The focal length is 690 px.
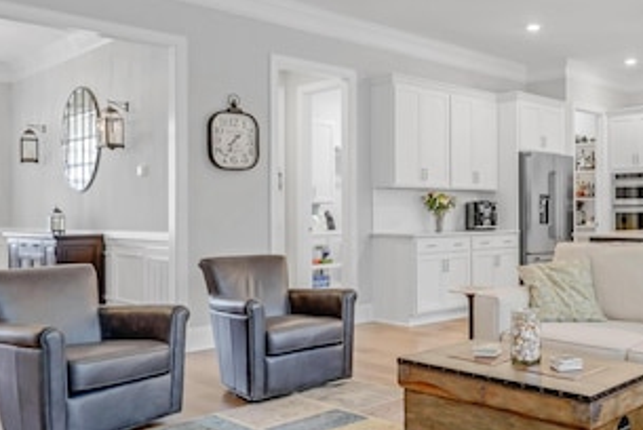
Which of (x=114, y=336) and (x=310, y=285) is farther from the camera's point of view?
(x=310, y=285)

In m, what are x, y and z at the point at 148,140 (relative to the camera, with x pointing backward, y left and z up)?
(-6.90, 1.56, 0.71)

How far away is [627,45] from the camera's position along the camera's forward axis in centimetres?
679

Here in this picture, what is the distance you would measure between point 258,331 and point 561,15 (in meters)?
3.94

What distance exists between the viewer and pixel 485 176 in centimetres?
730

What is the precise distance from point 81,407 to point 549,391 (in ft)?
7.16

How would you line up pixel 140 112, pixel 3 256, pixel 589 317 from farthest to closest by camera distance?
pixel 3 256 > pixel 140 112 > pixel 589 317

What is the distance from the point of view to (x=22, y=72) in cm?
932

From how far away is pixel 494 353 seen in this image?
2.79 m

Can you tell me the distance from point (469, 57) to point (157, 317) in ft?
16.1

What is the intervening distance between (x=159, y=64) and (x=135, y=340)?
11.7ft

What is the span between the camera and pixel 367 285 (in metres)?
6.65

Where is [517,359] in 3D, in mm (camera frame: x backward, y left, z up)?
(-2659, -782, -578)

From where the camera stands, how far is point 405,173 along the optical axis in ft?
21.5

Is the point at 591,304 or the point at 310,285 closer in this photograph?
the point at 591,304

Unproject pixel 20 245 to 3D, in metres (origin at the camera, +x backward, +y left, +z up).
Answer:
(-7.94, 3.05, -0.31)

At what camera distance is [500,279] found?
7116mm

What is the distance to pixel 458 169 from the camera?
7.03 m

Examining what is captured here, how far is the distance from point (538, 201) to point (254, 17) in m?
3.56

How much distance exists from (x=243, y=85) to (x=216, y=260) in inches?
74.5

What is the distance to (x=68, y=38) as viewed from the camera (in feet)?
26.3

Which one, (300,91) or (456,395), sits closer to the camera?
(456,395)

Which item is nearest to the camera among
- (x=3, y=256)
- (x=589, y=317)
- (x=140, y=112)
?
(x=589, y=317)
